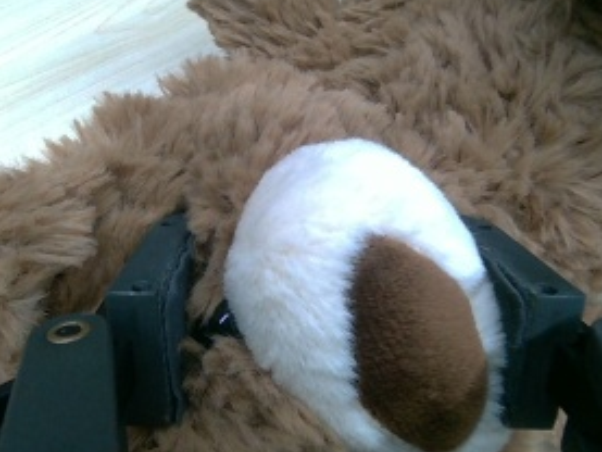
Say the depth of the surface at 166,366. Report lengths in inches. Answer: approximately 3.0 inches
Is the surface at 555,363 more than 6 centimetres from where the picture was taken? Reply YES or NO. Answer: YES
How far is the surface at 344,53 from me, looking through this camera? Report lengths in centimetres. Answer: approximately 16.9 centimetres
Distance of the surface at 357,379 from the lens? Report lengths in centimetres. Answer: approximately 7.8 centimetres
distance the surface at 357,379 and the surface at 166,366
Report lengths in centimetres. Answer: approximately 3.1 centimetres
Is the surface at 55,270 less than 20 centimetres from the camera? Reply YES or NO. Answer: YES
